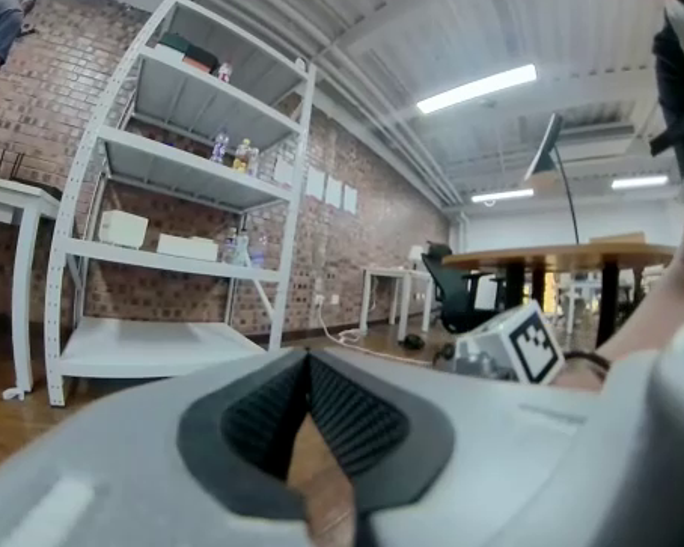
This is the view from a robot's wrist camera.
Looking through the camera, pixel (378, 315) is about 293 cm away.
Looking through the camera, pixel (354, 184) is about 243 cm away.
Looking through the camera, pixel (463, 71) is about 180 cm away.
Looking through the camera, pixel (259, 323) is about 167 cm away.
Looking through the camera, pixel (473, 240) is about 485 cm away.
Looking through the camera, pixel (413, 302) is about 358 cm away.
